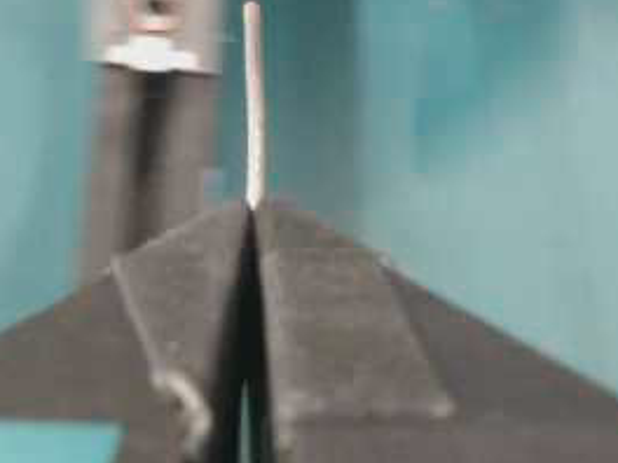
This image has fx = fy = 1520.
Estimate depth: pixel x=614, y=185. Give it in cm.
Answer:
28.6
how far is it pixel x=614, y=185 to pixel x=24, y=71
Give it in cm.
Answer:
11.4
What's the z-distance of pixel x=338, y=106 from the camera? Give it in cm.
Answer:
29.2
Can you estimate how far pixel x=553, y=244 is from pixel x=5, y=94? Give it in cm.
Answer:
10.6
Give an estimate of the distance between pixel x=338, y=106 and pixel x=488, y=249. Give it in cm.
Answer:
4.2
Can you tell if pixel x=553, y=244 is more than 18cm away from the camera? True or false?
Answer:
true
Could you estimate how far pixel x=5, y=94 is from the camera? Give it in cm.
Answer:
28.6
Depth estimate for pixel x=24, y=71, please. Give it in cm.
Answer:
29.0
